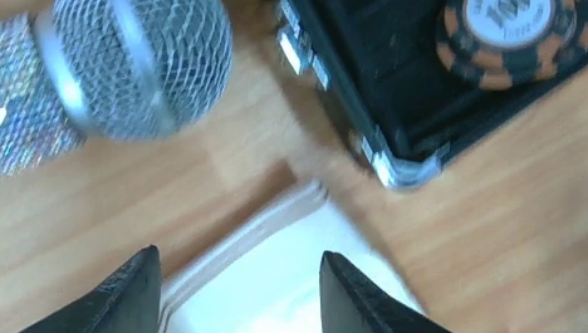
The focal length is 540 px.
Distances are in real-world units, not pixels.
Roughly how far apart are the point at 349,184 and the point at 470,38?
67mm

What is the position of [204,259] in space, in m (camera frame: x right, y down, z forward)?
(-0.034, 0.035, 0.202)

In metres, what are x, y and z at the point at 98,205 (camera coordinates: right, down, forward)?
(-0.069, 0.014, 0.185)

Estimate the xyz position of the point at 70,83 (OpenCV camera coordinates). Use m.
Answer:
(-0.056, -0.021, 0.133)

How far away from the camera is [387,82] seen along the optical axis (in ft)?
0.638

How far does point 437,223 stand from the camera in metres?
0.232

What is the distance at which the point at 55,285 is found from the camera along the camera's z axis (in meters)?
0.187

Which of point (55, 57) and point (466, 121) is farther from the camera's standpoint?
point (466, 121)

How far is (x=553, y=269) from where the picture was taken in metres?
0.259

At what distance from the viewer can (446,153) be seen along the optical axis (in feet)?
0.596

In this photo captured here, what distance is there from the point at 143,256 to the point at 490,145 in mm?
156

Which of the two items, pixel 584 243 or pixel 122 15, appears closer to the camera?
pixel 122 15

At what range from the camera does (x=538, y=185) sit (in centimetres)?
24.4

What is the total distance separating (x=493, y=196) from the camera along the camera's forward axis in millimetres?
238

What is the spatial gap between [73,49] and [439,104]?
0.390 ft

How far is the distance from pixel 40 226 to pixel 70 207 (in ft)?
0.040

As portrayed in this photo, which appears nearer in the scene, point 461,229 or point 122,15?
point 122,15

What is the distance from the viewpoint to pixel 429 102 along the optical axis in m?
0.191

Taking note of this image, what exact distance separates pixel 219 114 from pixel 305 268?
0.233 ft

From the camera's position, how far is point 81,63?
13.1 centimetres

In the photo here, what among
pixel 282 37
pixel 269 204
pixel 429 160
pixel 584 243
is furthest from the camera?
pixel 584 243

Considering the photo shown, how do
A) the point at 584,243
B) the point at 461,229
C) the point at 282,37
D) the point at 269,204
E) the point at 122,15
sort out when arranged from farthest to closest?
the point at 584,243, the point at 461,229, the point at 269,204, the point at 282,37, the point at 122,15

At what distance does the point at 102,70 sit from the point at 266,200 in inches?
3.55
